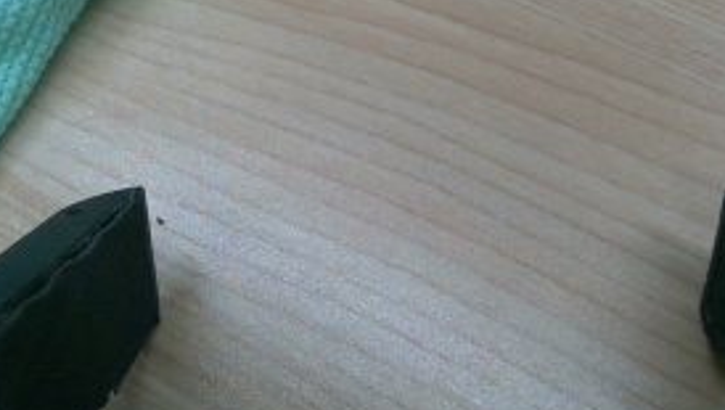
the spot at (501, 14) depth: 122 millimeters
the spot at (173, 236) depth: 103 millimeters
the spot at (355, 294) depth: 98 millimeters
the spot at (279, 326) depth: 96 millimeters
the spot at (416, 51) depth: 118 millimeters
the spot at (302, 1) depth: 125 millimeters
